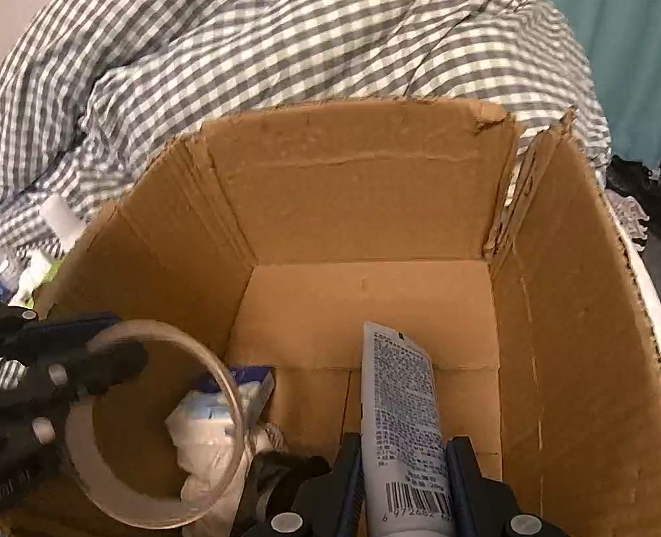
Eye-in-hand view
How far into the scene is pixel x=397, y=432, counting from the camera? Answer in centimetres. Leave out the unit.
11.2
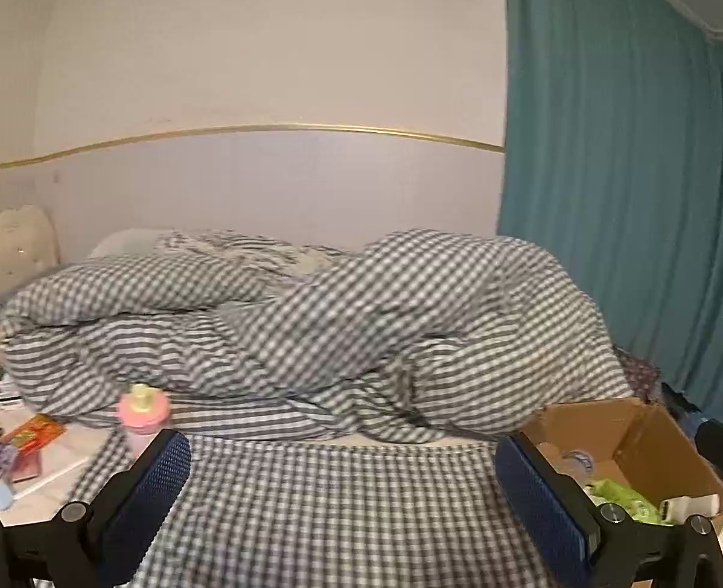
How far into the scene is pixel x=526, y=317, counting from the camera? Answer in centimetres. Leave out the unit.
64.2
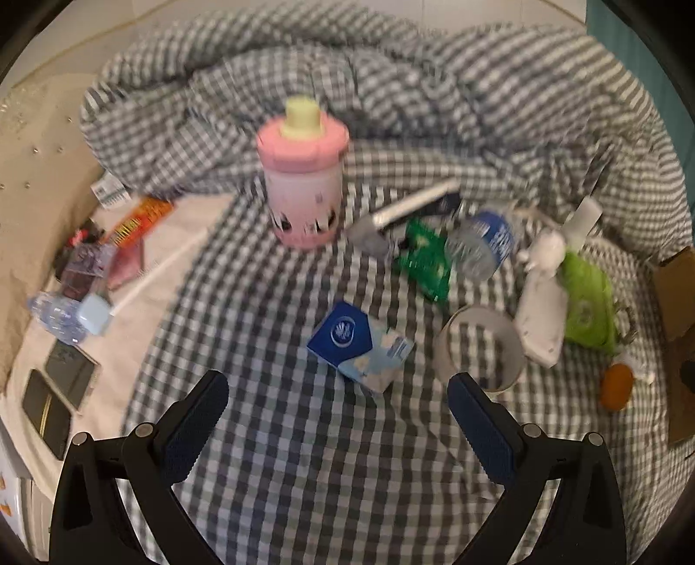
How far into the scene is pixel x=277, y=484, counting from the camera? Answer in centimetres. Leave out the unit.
17.3
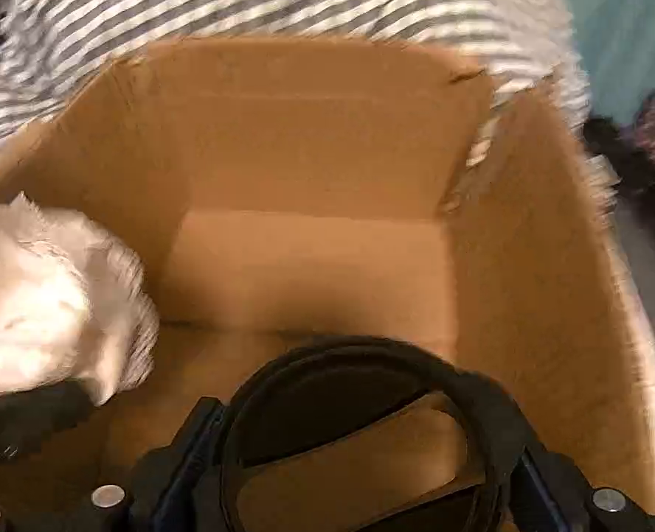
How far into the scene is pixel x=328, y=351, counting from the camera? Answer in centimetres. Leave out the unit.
9.9
